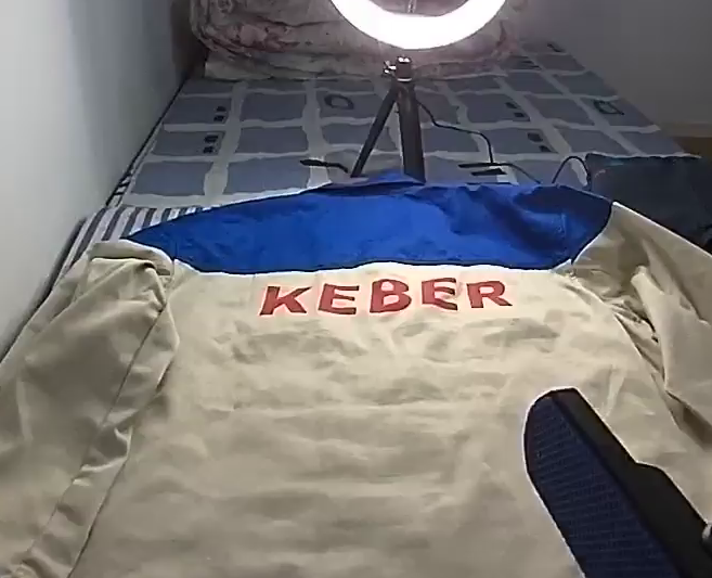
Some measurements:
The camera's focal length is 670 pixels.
**Question:** What is the depth value of the rolled quilt at (273,3)?
A) 6.262 m
B) 1.327 m
C) 2.882 m
**Answer:** B)

**Question:** Pixel (210,126) — depth?
A) 2.006 m
B) 0.704 m
C) 1.188 m
D) 3.385 m
**Answer:** C)

**Question:** What is the direct line distance between the rolled quilt at (273,3) and the beige jacket at (295,491)?
A) 11.817 m
B) 2.470 m
C) 1.129 m
D) 5.402 m
**Answer:** C)

**Question:** What's the z-distance of pixel (333,150) from the camera?
A) 1.092 m
B) 1.660 m
**Answer:** A)

**Question:** Length of the straight line joining pixel (104,405) and pixel (347,487)?
A) 0.420 m
B) 0.220 m
C) 0.803 m
**Answer:** B)

**Question:** In this picture, how far from the camera is the beige jacket at (295,491)?
A) 0.334 m
B) 0.507 m
C) 0.219 m
D) 0.772 m
**Answer:** B)

